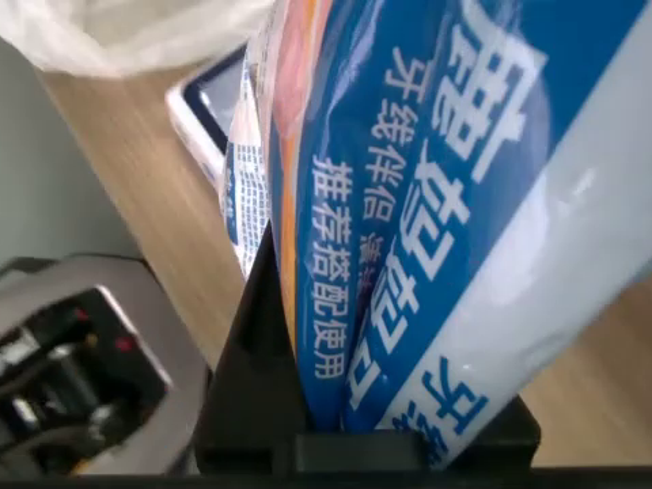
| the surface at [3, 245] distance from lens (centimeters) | 108 |
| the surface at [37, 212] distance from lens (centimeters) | 111 |
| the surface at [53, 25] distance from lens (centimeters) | 34 |
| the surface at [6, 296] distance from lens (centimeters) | 97 |
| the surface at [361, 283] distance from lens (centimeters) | 6 |
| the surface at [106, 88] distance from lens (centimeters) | 42 |
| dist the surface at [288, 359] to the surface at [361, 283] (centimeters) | 2 |
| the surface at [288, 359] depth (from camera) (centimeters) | 8 |
